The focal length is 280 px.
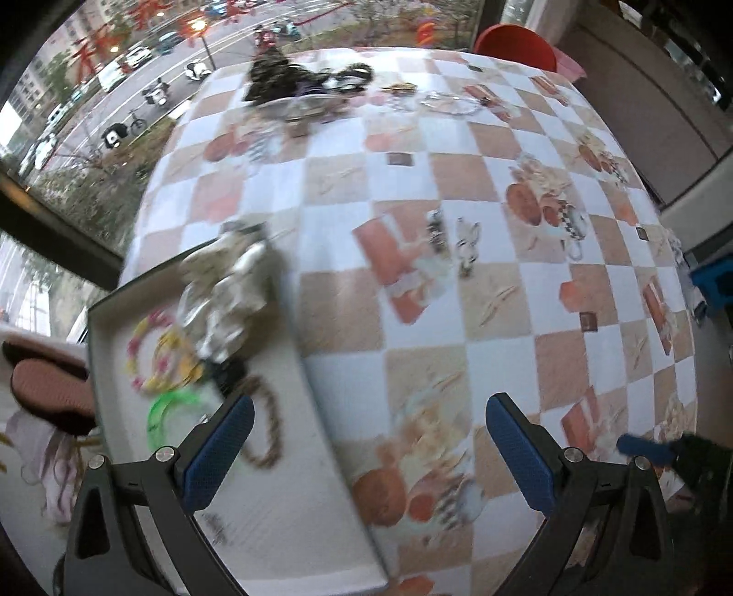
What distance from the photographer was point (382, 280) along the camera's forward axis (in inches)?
8.80

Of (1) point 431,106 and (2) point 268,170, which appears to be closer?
(2) point 268,170

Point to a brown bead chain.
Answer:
(270, 431)

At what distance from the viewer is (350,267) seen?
22.6 cm

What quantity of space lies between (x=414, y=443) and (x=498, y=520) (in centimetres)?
11.0

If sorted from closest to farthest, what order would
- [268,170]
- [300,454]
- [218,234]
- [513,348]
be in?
[300,454] → [513,348] → [218,234] → [268,170]

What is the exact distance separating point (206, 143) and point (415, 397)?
1.215 ft

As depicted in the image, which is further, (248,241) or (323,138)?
(323,138)

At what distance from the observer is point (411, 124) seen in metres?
0.273

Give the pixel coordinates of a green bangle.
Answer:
[170,413]

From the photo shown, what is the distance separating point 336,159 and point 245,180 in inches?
3.81

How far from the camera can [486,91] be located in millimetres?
303

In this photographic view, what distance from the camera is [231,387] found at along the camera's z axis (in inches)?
7.42

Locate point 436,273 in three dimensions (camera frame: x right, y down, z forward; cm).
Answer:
(5.5, -3.3, 22.6)

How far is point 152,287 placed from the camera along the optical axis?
0.641 feet

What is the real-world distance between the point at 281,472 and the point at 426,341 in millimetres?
150

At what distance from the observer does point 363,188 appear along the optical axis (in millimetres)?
247

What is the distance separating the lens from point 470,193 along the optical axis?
0.811 feet

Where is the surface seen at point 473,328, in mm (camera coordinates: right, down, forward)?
(83, 12, 215)
